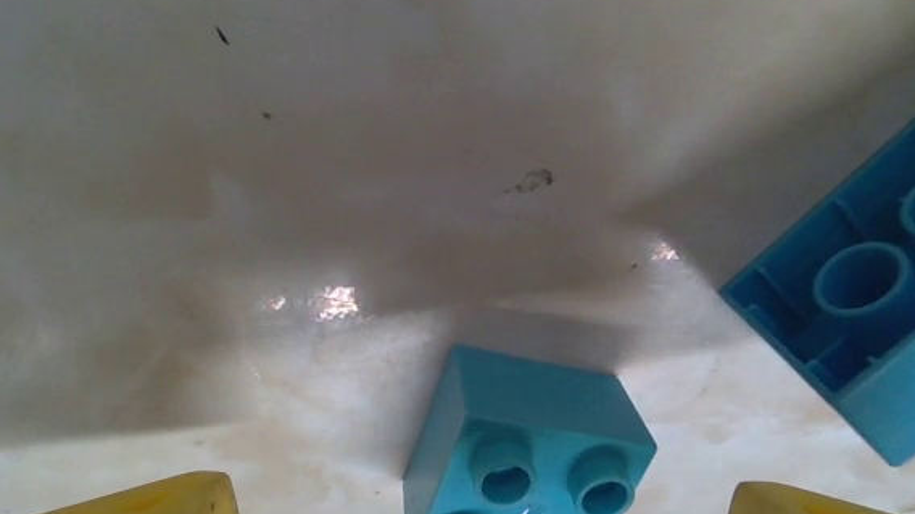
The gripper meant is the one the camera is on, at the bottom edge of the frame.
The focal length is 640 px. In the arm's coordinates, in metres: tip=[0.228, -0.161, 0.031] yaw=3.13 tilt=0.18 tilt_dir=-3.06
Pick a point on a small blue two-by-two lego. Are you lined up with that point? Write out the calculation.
Small blue two-by-two lego: pixel (530, 484)
Spot straight below the gripper: (483, 505)
Error right in the image ≈ 0.007 m
Error up in the image ≈ 0.005 m
Image right, in the arm's axes = (cos(yaw), sin(yaw)) = (cos(3.13), sin(3.13)) = (-1.000, 0.012)
Image up, in the arm's axes = (-sin(yaw), cos(yaw)) = (-0.012, -1.000)
Move = error right × image right + error up × image up = 0.007 × (-1.000, 0.012) + 0.005 × (-0.012, -1.000) = (-0.007, -0.005) m
Target = tip + move = (0.228, -0.161) + (-0.007, -0.005) = (0.221, -0.166) m
Length of the move = √((-0.007)² + (-0.005)²) = 0.009 m
Lined up (within 0.02 m)? 0.009 < 0.02, so yes
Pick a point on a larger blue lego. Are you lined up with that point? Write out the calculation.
Larger blue lego: pixel (909, 305)
Spot straight below the gripper: (483, 505)
Error right in the image ≈ 0.057 m
Error up in the image ≈ 0.033 m
Image right, in the arm's axes = (cos(yaw), sin(yaw)) = (cos(3.13), sin(3.13)) = (-1.000, 0.012)
Image up, in the arm's axes = (-sin(yaw), cos(yaw)) = (-0.012, -1.000)
Move = error right × image right + error up × image up = 0.057 × (-1.000, 0.012) + 0.033 × (-0.012, -1.000) = (-0.057, -0.032) m
Target = tip + move = (0.228, -0.161) + (-0.057, -0.032) = (0.171, -0.193) m
Length of the move = √((-0.057)² + (-0.032)²) = 0.065 m
Lined up (within 0.02 m)? 0.065 ≥ 0.02, so no
